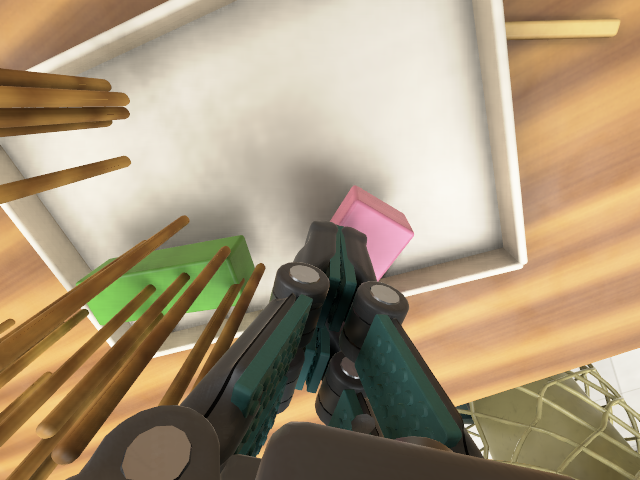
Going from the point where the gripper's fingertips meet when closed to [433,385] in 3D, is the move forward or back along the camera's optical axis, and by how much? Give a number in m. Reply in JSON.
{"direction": "back", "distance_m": 0.066}

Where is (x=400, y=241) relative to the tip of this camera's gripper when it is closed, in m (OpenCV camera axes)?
(0.037, -0.021, 0.018)

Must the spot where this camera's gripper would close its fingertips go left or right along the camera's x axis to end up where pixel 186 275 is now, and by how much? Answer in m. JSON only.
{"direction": "left", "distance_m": 0.070}

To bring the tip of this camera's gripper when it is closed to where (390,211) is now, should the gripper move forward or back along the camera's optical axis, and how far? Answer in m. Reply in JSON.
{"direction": "forward", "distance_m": 0.026}

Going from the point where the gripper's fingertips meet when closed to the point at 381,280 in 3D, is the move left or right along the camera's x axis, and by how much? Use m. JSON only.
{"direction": "right", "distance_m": 0.040}

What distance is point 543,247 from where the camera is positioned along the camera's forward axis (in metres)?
0.213

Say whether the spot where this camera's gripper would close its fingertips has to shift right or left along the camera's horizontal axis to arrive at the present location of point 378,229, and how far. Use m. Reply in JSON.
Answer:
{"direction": "right", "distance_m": 0.026}

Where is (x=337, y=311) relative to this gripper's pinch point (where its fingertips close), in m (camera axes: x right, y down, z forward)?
(0.004, 0.001, -0.033)

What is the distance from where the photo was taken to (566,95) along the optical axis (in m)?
0.177

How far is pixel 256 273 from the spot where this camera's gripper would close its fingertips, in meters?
0.046

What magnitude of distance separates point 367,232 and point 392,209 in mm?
25

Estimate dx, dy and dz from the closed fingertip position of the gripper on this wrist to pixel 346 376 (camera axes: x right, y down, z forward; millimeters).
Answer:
(7, 22, -32)

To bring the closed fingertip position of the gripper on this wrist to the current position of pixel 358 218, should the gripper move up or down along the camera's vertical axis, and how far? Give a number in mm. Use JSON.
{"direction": "up", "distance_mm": 32}

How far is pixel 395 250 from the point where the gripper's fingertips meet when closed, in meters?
0.044

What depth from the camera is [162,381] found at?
284 mm

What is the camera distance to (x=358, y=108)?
175 millimetres

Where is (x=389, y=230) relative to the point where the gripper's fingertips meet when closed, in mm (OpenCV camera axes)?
(31, -26, 16)

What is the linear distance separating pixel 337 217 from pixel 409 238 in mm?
37

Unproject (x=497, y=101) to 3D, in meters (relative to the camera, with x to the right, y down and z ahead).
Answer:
(0.086, -0.067, 0.154)

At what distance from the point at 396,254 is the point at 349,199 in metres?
0.036
